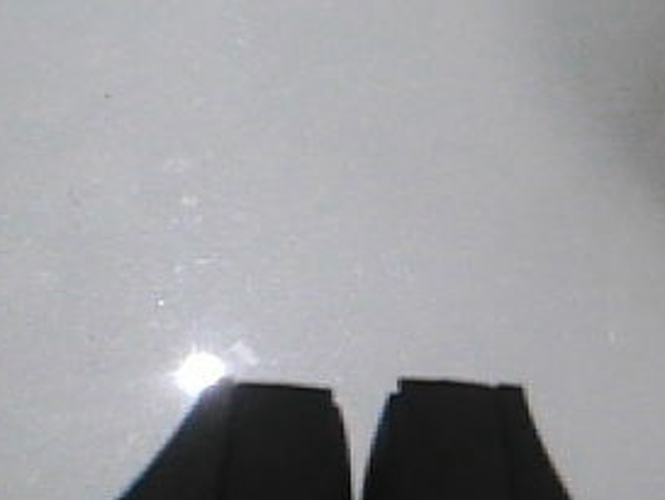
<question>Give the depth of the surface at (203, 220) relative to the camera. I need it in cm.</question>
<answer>Roughly 37.5 cm from the viewpoint.</answer>
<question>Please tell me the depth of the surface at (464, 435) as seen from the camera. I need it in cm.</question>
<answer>Somewhere near 10.6 cm.</answer>
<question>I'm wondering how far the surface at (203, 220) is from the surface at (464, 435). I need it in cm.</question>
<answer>About 27.5 cm apart.</answer>
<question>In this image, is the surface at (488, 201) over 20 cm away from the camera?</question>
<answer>yes</answer>
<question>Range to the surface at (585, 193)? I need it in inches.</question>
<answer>It's 15.5 in away.</answer>
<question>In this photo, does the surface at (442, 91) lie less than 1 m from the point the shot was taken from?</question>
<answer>yes</answer>
